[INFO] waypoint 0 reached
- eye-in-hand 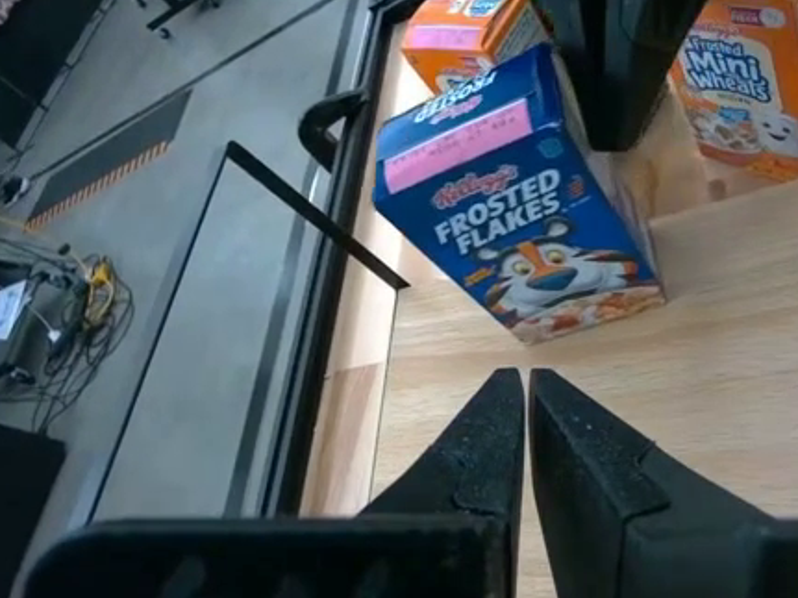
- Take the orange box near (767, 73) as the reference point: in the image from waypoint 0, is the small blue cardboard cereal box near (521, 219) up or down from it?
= down
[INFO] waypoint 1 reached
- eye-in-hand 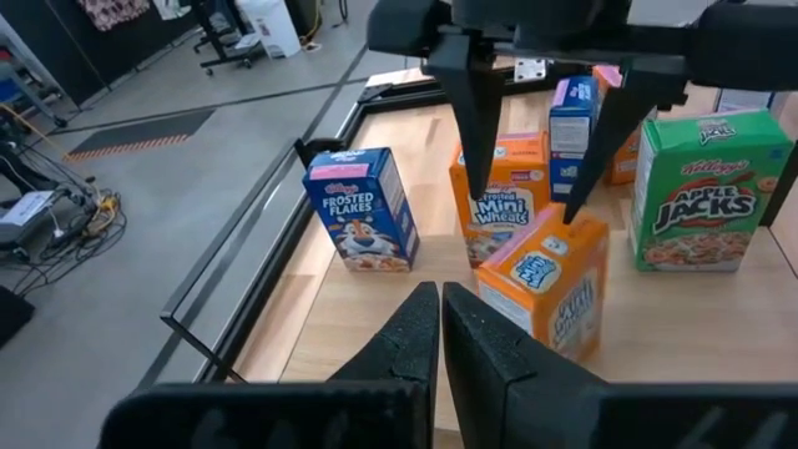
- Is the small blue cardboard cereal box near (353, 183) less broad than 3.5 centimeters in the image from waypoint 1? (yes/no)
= No
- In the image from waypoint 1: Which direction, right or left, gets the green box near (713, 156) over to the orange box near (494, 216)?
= left
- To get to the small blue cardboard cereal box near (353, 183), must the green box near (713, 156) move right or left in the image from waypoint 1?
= left
